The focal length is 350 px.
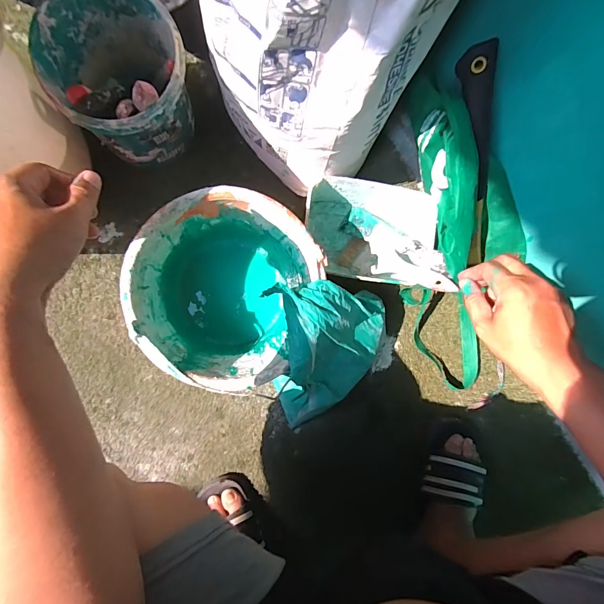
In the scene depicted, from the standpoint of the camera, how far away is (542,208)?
495mm

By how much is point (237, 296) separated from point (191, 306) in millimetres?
75

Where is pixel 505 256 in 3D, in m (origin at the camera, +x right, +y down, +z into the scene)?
(0.212, -0.046, 0.372)

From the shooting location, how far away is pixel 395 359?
2.014 ft

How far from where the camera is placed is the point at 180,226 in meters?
0.452

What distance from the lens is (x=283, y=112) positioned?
40.8 cm

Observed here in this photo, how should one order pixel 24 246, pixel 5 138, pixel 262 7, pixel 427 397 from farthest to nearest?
pixel 427 397
pixel 5 138
pixel 262 7
pixel 24 246

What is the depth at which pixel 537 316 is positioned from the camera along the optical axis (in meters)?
0.323

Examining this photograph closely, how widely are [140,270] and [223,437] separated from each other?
1.035 feet

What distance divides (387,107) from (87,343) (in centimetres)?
54.2

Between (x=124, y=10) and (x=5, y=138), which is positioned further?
(x=124, y=10)

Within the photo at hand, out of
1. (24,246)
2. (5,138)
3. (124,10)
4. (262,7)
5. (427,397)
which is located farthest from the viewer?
(427,397)

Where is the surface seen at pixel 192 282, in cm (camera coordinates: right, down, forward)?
(-16.3, -2.7, 51.4)

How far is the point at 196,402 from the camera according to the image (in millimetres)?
568

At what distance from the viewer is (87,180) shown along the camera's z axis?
288mm

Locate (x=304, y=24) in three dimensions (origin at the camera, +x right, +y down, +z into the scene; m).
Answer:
(0.002, -0.240, 0.313)

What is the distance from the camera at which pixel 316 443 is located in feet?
1.973

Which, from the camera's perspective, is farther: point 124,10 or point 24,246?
point 124,10

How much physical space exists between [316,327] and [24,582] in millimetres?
330

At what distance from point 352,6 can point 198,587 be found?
503 mm

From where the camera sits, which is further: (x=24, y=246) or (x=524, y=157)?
(x=524, y=157)

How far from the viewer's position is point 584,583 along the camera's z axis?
345 millimetres

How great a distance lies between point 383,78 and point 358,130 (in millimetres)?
73
